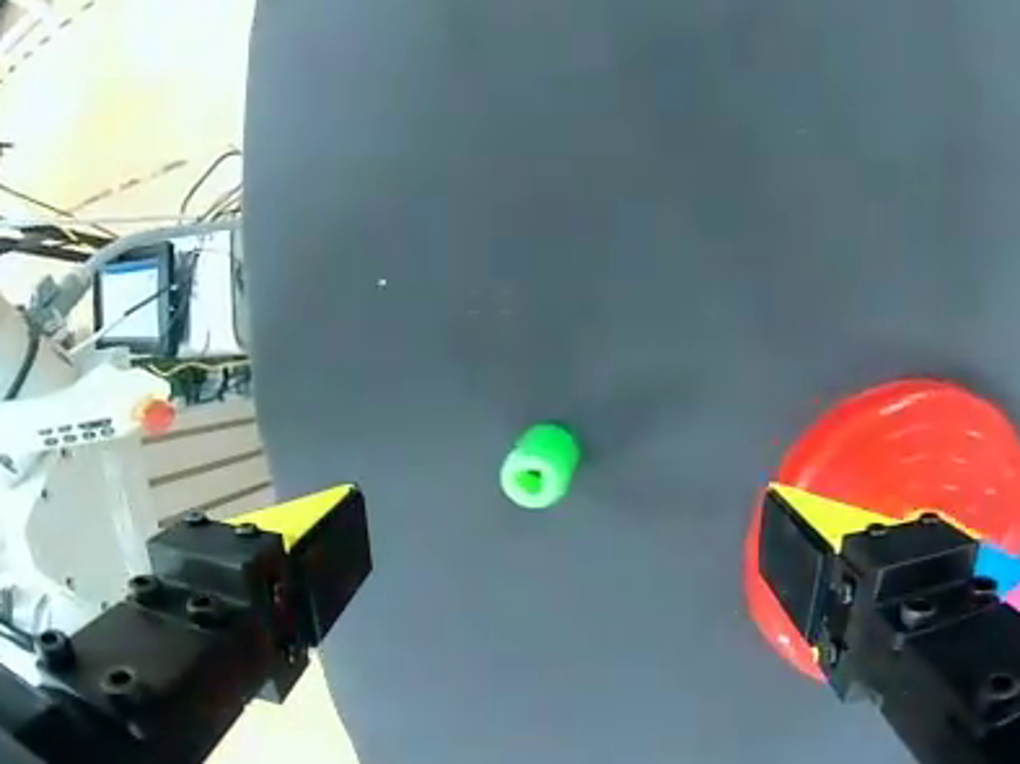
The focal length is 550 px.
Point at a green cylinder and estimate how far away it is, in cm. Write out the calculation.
Pixel: (539, 464)
Endpoints: (516, 446), (571, 488)
Apparent size = sqrt((571 - 516)^2 + (488 - 446)^2) = 69 px
Physical size ≈ 2.7 cm
Depth = focal length * physical size / apparent size = 550 * 2.7 / 69 = 21.5 cm
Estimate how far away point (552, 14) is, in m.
0.267
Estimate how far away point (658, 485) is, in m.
0.246
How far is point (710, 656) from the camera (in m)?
0.237
